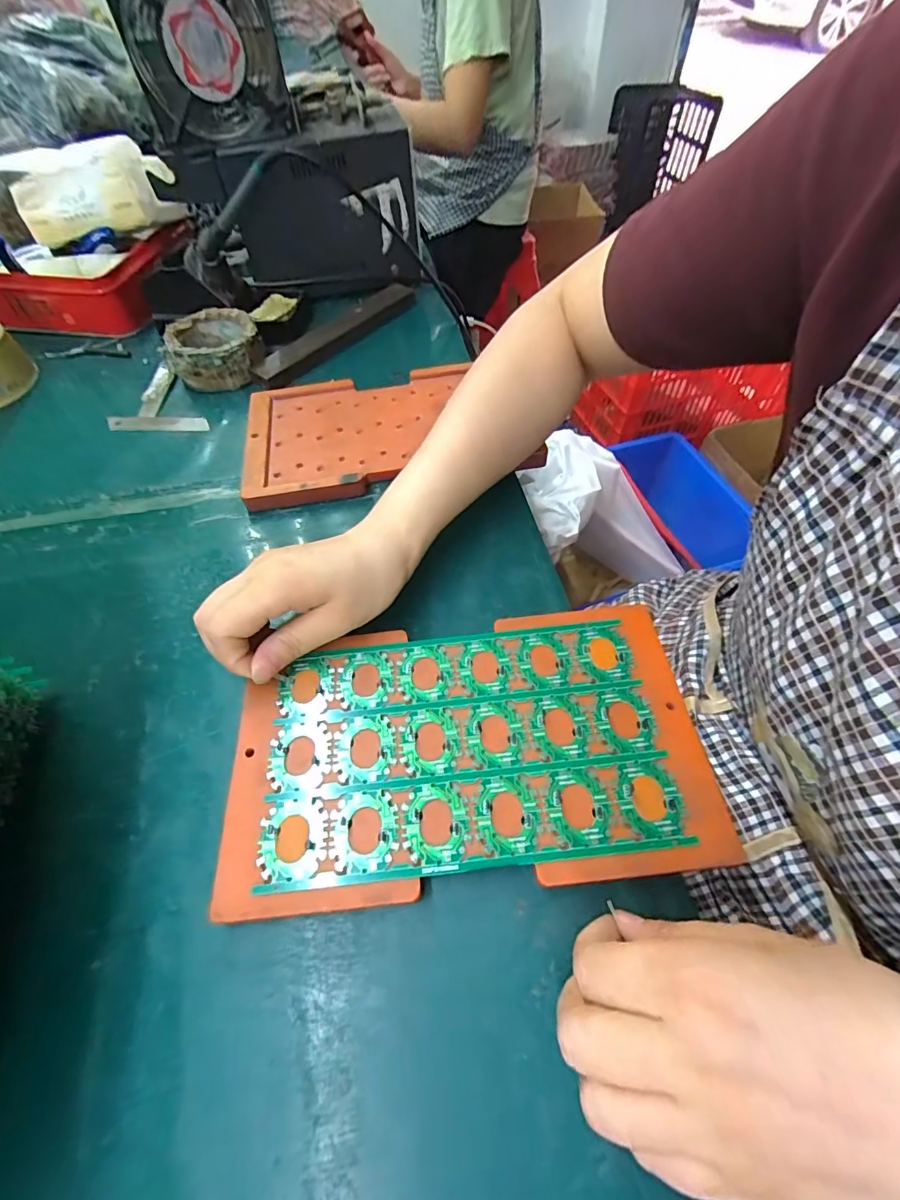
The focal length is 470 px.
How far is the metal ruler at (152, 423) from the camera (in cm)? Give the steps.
Edges: (107, 423), (209, 425)
Real size ~ 9.3 cm
Apparent size = sqrt((209 - 107)**2 + (425 - 423)**2) = 102 px
Distance = focal length * real size / apparent size = 470 * 9.3 / 102 = 42.9 cm
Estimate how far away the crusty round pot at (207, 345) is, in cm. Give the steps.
Edges: (164, 350), (264, 350)
Real size ~ 9.7 cm
Apparent size = 264 - 164 = 100 px
Distance = focal length * real size / apparent size = 470 * 9.7 / 100 = 45.6 cm
